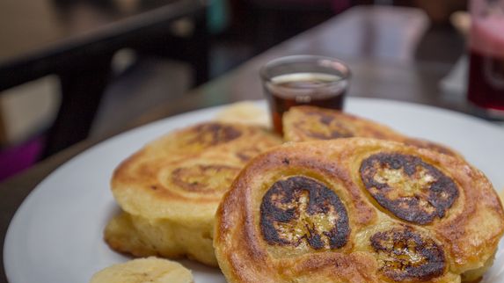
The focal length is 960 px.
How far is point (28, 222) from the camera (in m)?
0.45
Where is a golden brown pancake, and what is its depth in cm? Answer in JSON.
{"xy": [354, 230], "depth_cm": 41.2}
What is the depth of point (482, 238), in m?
0.41
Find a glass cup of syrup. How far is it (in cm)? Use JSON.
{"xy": [303, 84], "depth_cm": 54.8}
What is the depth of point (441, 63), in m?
0.73
